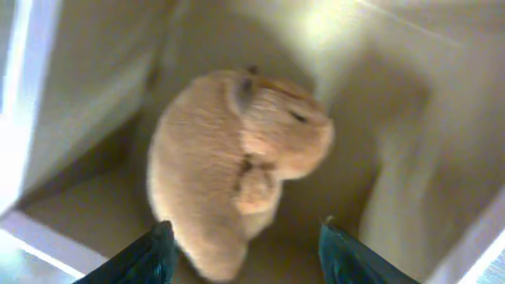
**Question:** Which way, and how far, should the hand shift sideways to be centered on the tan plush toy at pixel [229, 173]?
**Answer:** I'd say 10 millimetres to the left.

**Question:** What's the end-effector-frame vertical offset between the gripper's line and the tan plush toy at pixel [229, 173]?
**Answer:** Target offset 3 millimetres up.

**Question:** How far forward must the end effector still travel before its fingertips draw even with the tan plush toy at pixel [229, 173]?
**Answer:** 37 millimetres forward.

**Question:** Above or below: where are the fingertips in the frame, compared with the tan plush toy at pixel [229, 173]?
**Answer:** The fingertips appear below the tan plush toy at pixel [229, 173] in the frame.

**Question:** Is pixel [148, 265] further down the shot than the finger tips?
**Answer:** Yes.

